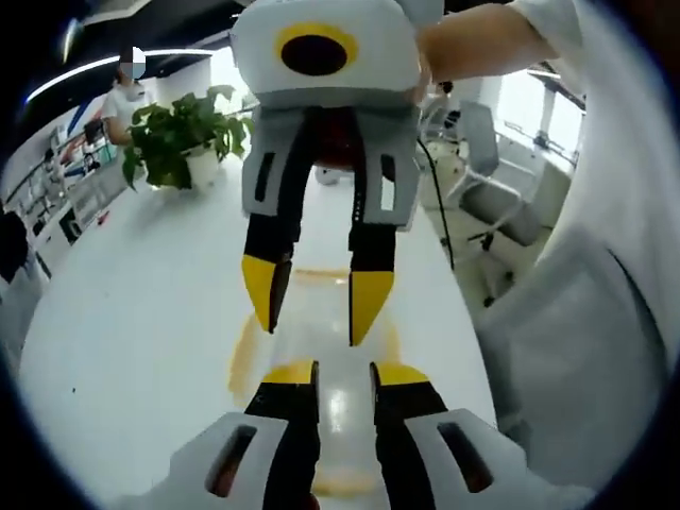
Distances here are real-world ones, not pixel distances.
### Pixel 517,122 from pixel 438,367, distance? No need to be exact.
178 in

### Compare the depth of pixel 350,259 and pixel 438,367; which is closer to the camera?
pixel 438,367

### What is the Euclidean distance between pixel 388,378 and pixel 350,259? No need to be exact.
9 in

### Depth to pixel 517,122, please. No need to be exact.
101 in

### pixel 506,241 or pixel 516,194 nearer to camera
pixel 516,194

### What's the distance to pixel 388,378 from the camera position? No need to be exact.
4 in

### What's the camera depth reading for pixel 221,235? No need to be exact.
14 in

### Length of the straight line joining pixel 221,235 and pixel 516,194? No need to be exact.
41 in

